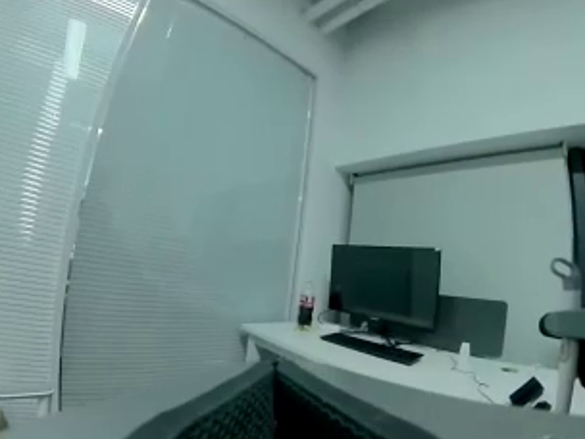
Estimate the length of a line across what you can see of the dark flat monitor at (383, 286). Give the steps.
Actual span ≈ 35.5 cm
Edge pixels: (382, 320), (386, 247)
Span in the image = √((386 − 382)² + (320 − 247)²) = 73 px
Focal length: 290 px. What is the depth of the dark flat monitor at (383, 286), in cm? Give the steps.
Depth = focal length × actual span / span in the image = 290 × 35.5 / 73 = 141.0 cm
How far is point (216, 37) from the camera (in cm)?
134.6
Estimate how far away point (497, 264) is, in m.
1.21
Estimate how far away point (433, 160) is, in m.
1.53
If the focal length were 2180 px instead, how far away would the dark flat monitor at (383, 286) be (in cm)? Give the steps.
Depth = focal length × actual span / span in the image = 2180 × 35.5 / 73 = 1060.1 cm
